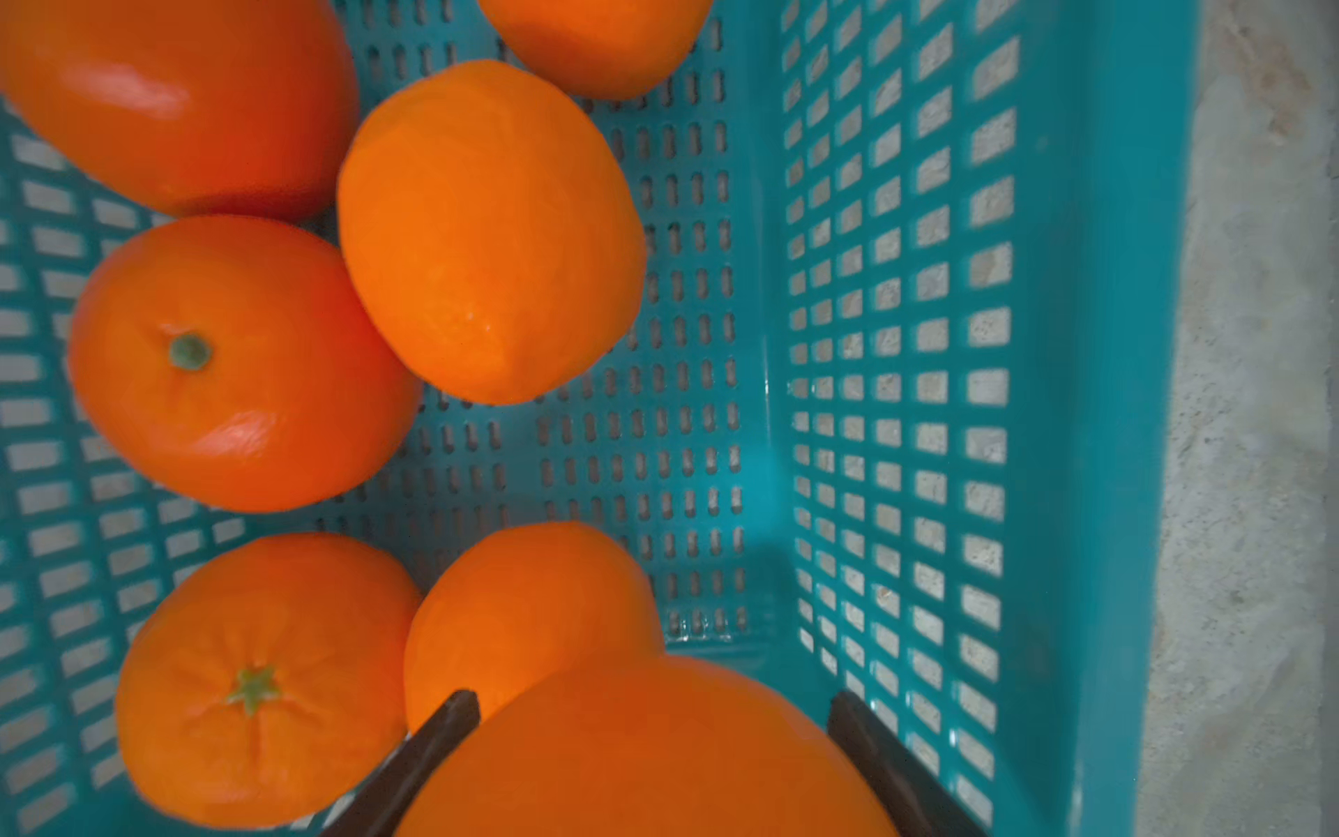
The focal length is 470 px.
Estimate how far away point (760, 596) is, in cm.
19.3
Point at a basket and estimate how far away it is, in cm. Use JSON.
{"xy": [862, 434], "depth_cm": 13.7}
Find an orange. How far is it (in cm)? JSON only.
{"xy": [541, 602], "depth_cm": 13.1}
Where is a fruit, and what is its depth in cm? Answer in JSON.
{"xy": [490, 228], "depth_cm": 10.4}
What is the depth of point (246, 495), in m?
0.127
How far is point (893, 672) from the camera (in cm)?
13.5
